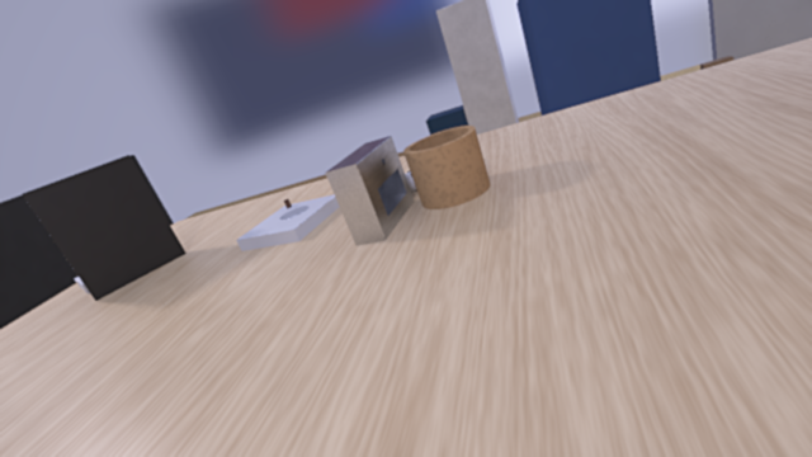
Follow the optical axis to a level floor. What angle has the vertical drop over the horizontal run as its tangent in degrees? 20°
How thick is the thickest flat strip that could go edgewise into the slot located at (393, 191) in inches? 1 inch
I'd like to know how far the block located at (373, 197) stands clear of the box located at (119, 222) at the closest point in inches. 10 inches
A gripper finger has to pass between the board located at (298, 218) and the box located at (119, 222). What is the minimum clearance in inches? 4 inches
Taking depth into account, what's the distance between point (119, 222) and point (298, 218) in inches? 7 inches
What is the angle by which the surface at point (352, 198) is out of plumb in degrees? 0°
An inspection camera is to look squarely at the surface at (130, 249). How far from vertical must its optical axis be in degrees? 90°
